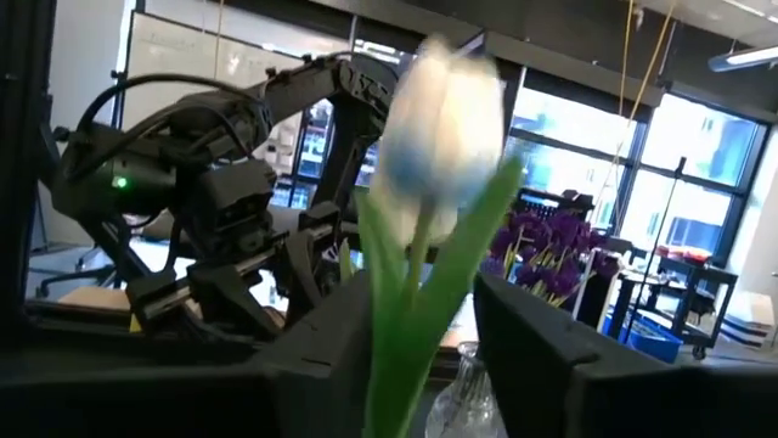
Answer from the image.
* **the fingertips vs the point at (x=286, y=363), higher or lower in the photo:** higher
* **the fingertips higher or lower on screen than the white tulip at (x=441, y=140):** lower
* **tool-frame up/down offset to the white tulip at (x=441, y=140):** up by 4 cm
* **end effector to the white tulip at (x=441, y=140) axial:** 2 cm
